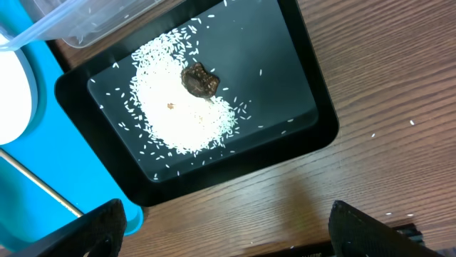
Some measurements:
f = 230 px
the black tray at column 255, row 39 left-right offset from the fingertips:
right 3.0 cm
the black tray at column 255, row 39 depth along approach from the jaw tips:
19.1 cm
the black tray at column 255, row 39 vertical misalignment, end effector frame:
up 5.4 cm
